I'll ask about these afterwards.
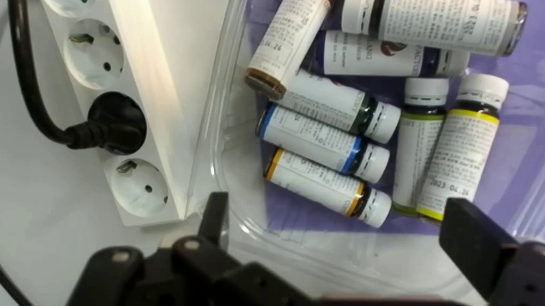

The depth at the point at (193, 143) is 28 cm.
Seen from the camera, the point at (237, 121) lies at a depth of 27 cm.
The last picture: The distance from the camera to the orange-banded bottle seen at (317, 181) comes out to 24 cm.
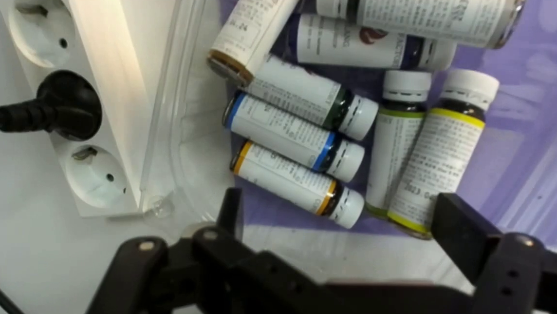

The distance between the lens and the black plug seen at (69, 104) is 19 cm.
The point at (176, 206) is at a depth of 25 cm.
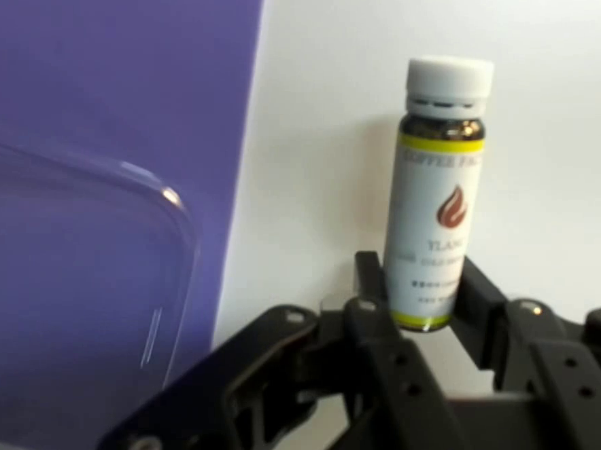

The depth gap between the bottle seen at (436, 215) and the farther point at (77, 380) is 7 cm.
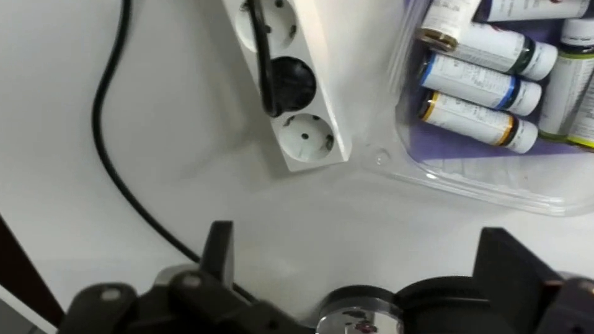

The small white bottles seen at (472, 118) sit 31 cm from the camera.
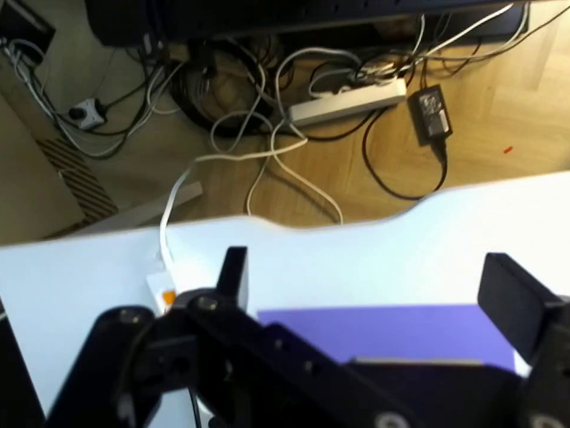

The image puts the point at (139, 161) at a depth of 143 cm.
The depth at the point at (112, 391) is 8 cm.
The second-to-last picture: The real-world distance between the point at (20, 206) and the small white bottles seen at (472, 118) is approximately 46 cm.
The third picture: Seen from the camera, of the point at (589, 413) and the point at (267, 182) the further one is the point at (267, 182).
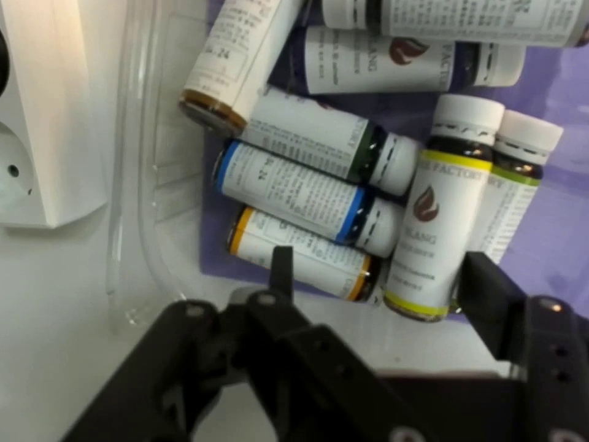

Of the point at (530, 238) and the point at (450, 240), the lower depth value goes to the point at (450, 240).
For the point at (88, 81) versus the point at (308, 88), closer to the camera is the point at (308, 88).
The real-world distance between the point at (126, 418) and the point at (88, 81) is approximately 17 cm.
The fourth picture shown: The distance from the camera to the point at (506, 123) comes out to 31 cm.
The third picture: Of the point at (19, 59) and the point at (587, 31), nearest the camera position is the point at (587, 31).
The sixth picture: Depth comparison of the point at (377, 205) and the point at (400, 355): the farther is the point at (400, 355).
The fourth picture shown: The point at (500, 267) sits 15 cm from the camera.
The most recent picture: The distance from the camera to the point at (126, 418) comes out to 8 cm.
